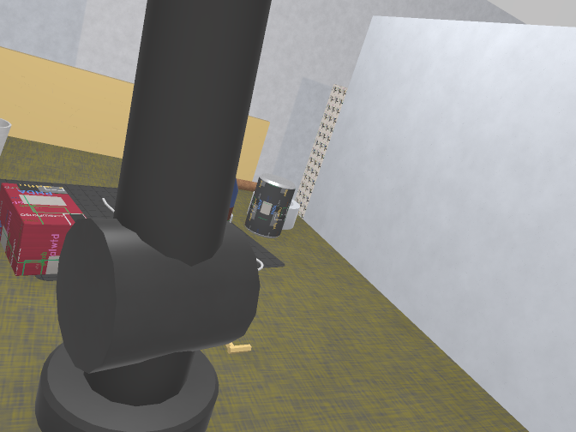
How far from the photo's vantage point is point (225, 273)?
0.352 m

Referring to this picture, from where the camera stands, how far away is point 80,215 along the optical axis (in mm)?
572

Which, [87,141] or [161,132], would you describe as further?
[87,141]

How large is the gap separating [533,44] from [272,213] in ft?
1.796

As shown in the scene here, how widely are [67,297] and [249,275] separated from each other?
0.136 meters

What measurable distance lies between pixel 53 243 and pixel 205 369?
0.250 metres

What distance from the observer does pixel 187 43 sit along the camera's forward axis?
0.297 metres

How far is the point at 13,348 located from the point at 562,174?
0.752 meters

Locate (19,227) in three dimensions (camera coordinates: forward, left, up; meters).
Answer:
(0.523, 0.298, -0.013)

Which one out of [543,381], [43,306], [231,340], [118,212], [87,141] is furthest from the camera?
[87,141]

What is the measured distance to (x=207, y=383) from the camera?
0.404 m

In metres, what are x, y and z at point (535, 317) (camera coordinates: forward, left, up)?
(0.710, -0.387, -0.159)

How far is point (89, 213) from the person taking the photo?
747mm

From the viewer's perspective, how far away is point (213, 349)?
20.18 inches

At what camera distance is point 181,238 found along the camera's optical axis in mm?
325

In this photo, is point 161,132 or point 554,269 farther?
point 554,269

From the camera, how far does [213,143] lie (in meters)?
0.316
